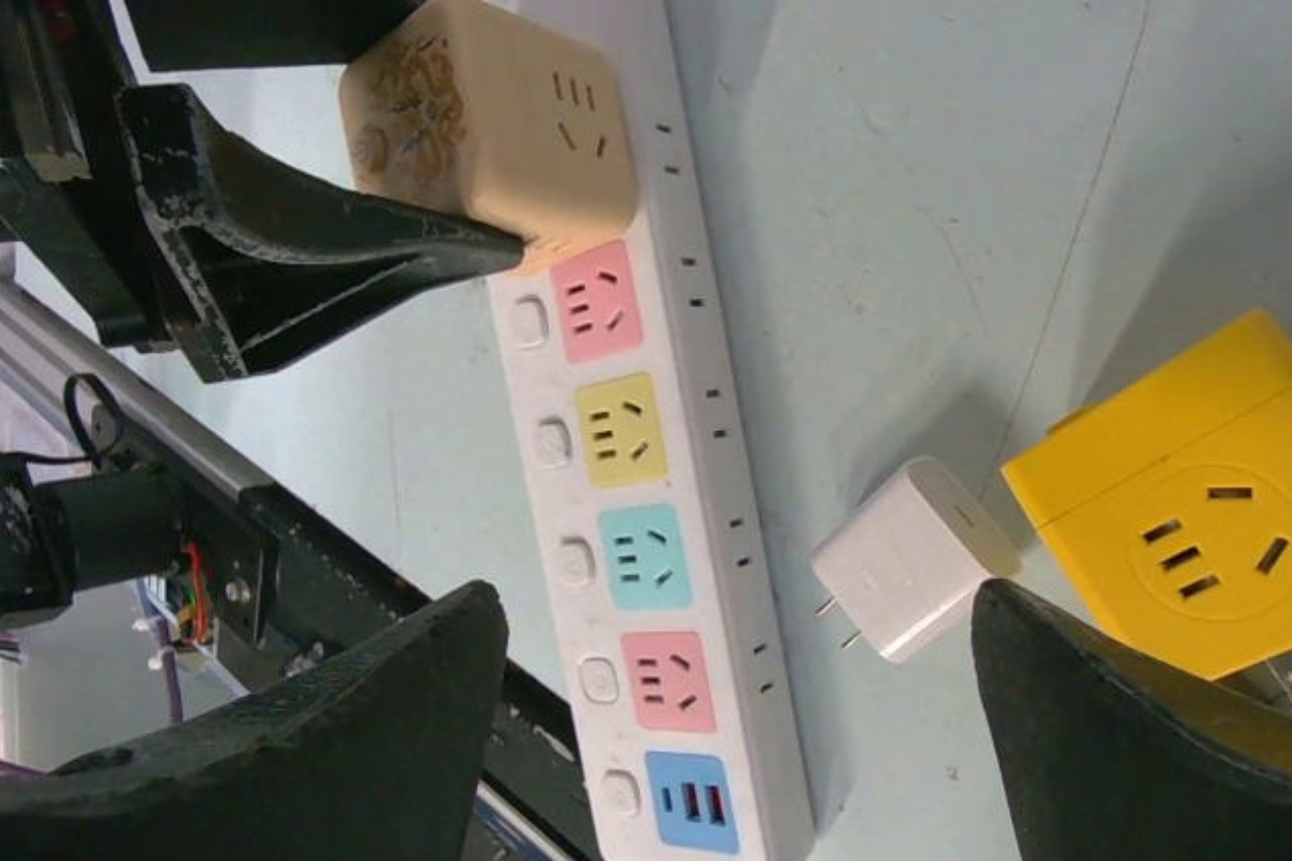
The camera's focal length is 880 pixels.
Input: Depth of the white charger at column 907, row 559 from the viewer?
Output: The white charger at column 907, row 559 sits about 23.9 cm away.
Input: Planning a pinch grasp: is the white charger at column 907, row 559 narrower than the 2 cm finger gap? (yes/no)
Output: no
